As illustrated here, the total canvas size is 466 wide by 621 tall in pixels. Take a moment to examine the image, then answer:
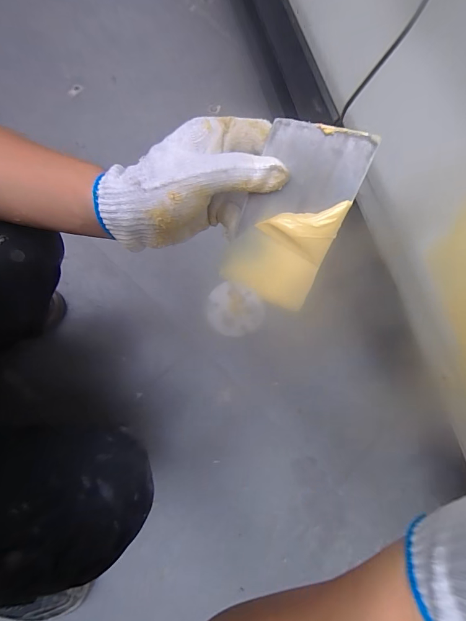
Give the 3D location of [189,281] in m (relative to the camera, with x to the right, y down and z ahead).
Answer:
(-0.093, -0.062, 0.775)

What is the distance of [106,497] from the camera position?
0.365 meters

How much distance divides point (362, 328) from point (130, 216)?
0.597m

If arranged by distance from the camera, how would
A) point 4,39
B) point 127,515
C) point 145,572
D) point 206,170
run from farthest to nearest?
point 4,39 > point 145,572 > point 127,515 > point 206,170

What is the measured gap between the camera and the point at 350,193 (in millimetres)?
260

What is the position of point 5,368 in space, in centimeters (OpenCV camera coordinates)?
(-42.1, 10.7, 66.7)

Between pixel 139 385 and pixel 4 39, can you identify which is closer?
pixel 139 385

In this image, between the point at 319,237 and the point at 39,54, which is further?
the point at 39,54

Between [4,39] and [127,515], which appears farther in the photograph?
[4,39]

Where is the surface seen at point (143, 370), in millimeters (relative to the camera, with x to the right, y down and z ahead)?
(-180, 121, 722)

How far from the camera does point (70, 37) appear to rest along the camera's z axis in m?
0.918

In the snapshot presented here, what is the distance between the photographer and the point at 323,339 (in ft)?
2.476

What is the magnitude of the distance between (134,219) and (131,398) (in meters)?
0.510

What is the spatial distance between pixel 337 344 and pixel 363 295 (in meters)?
0.116

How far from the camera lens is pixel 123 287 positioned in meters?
0.756

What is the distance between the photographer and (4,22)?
2.966 ft

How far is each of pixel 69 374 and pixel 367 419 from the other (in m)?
0.594

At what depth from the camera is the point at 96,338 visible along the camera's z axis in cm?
72.5

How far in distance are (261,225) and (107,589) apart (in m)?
0.680

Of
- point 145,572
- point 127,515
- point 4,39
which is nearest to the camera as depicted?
point 127,515

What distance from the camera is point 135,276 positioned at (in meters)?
0.762

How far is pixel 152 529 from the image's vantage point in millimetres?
672

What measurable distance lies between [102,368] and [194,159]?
1.830 ft
